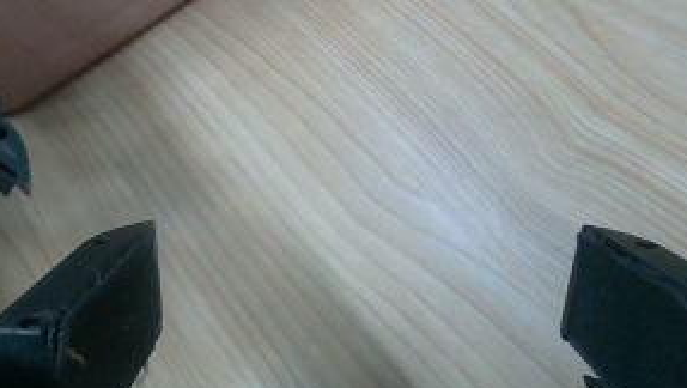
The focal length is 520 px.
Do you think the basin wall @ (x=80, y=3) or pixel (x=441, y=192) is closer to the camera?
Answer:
Pixel (x=441, y=192).
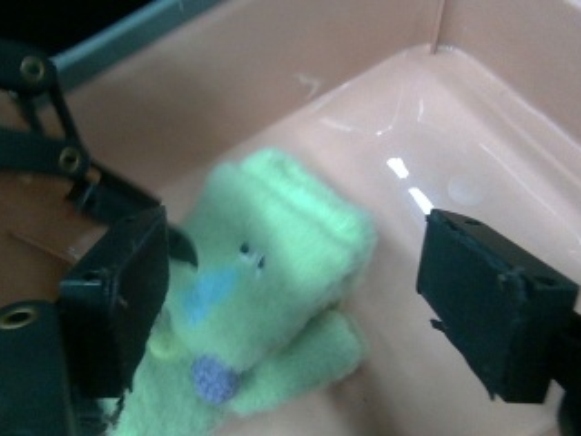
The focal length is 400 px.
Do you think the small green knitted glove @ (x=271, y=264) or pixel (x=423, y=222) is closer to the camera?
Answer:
The small green knitted glove @ (x=271, y=264).
